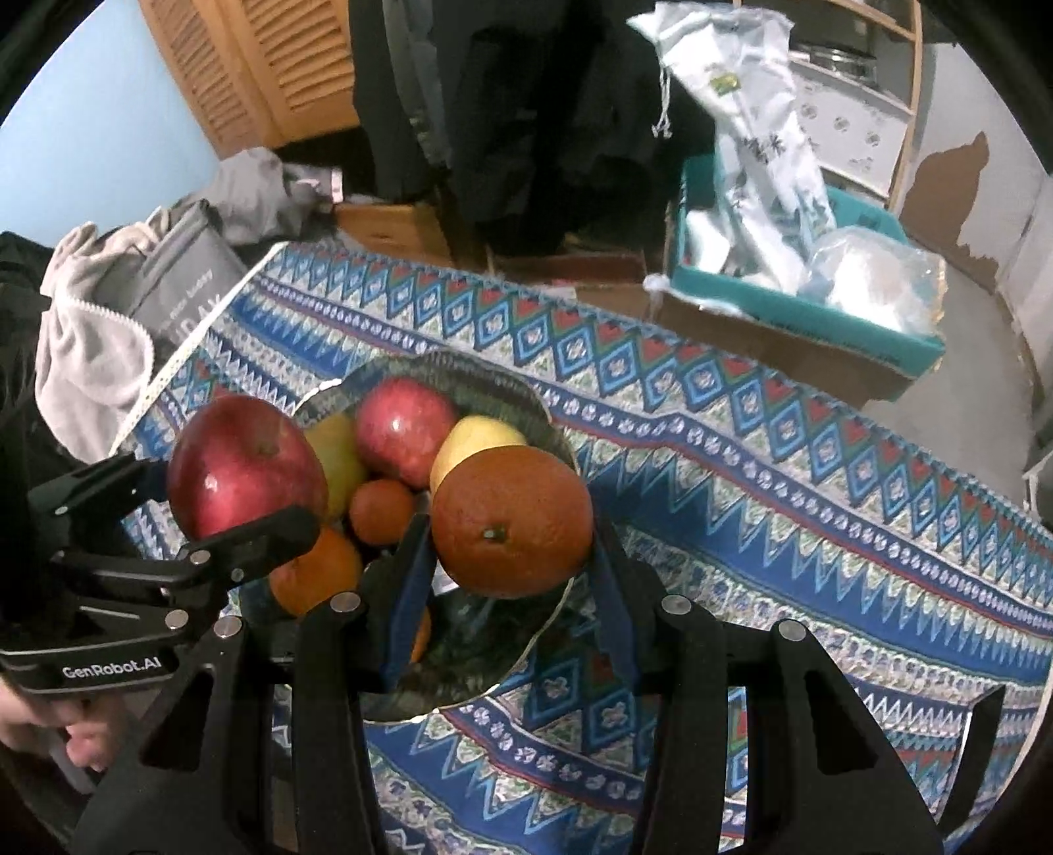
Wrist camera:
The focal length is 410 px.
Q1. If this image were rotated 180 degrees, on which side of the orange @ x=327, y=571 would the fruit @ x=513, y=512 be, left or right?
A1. left

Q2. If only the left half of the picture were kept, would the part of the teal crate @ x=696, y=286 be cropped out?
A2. yes

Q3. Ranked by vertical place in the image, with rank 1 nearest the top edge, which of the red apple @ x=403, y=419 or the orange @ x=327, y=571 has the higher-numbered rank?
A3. the orange

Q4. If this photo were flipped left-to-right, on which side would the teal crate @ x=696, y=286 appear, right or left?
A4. left

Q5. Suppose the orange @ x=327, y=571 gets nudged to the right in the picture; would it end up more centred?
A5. yes

